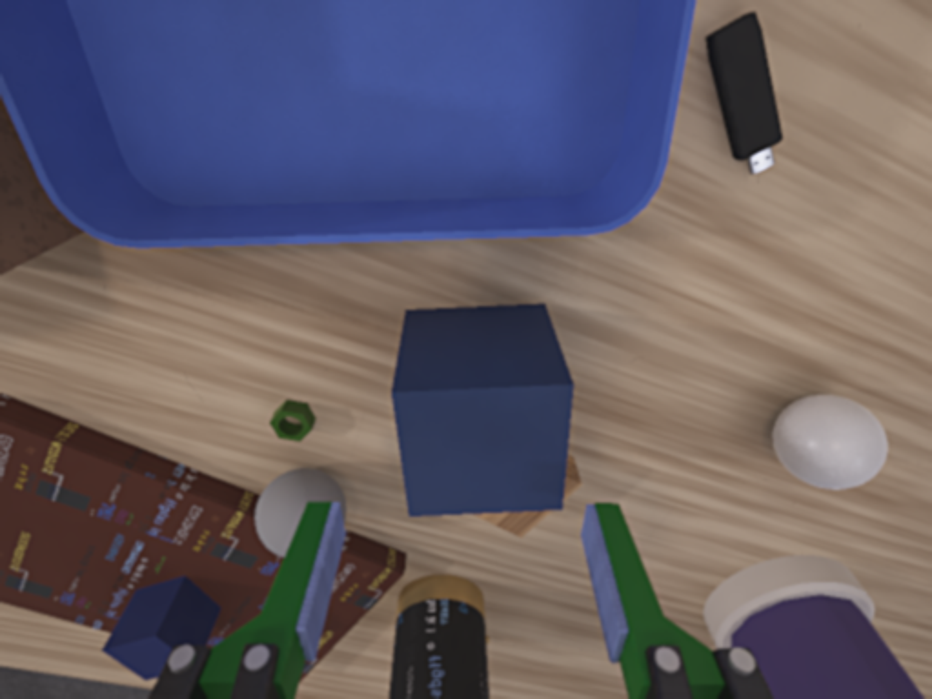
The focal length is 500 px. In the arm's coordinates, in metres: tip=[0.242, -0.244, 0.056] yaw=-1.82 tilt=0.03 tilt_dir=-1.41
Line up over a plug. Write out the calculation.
Plug: at (745, 90)
Spot straight below the gripper: (461, 449)
Error right in the image ≈ 0.088 m
Error up in the image ≈ 0.103 m
Image right, in the arm's axes = (cos(yaw), sin(yaw)) = (cos(-1.82), sin(-1.82)) = (-0.247, -0.969)
Image up, in the arm's axes = (-sin(yaw), cos(yaw)) = (0.969, -0.247)
Move = error right · image right + error up · image up = 0.088 · (-0.247, -0.969) + 0.103 · (0.969, -0.247) = (0.078, -0.111) m
Target = tip + move = (0.242, -0.244) + (0.078, -0.111) = (0.320, -0.355) m
Length of the move = √(0.078² + (-0.111)²) = 0.136 m
Already lined up (within 0.02 m)? 0.136 ≥ 0.02, so no
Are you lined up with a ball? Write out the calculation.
Ball: at (290, 505)
Spot straight below the gripper: (461, 449)
Error right in the image ≈ -0.072 m
Error up in the image ≈ -0.054 m
Image right, in the arm's axes = (cos(yaw), sin(yaw)) = (cos(-1.82), sin(-1.82)) = (-0.247, -0.969)
Image up, in the arm's axes = (-sin(yaw), cos(yaw)) = (0.969, -0.247)
Move = error right · image right + error up · image up = -0.072 · (-0.247, -0.969) + (-0.054) · (0.969, -0.247) = (-0.035, 0.083) m
Target = tip + move = (0.242, -0.244) + (-0.035, 0.083) = (0.207, -0.161) m
Length of the move = √((-0.035)² + 0.083²) = 0.090 m
Lined up (within 0.02 m)? 0.090 ≥ 0.02, so no
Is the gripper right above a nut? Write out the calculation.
Nut: at (290, 426)
Spot straight below the gripper: (461, 449)
Error right in the image ≈ -0.076 m
Error up in the image ≈ -0.035 m (measured in the arm's xy plane; from this camera angle, the point appears above the landing spot)
Image right, in the arm's axes = (cos(yaw), sin(yaw)) = (cos(-1.82), sin(-1.82)) = (-0.247, -0.969)
Image up, in the arm's axes = (-sin(yaw), cos(yaw)) = (0.969, -0.247)
Move = error right · image right + error up · image up = -0.076 · (-0.247, -0.969) + (-0.035) · (0.969, -0.247) = (-0.015, 0.082) m
Target = tip + move = (0.242, -0.244) + (-0.015, 0.082) = (0.227, -0.162) m
Length of the move = √((-0.015)² + 0.082²) = 0.083 m
Lined up (within 0.02 m)? 0.083 ≥ 0.02, so no
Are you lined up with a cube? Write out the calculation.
Cube: at (481, 410)
Spot straight below the gripper: (461, 449)
Error right in the image ≈ 0.006 m
Error up in the image ≈ 0.016 m
Image right, in the arm's axes = (cos(yaw), sin(yaw)) = (cos(-1.82), sin(-1.82)) = (-0.247, -0.969)
Image up, in the arm's axes = (-sin(yaw), cos(yaw)) = (0.969, -0.247)
Move = error right · image right + error up · image up = 0.006 · (-0.247, -0.969) + 0.016 · (0.969, -0.247) = (0.014, -0.010) m
Target = tip + move = (0.242, -0.244) + (0.014, -0.010) = (0.256, -0.254) m
Length of the move = √(0.014² + (-0.010)²) = 0.017 m
Lined up (within 0.02 m)? 0.017 < 0.02, so yes
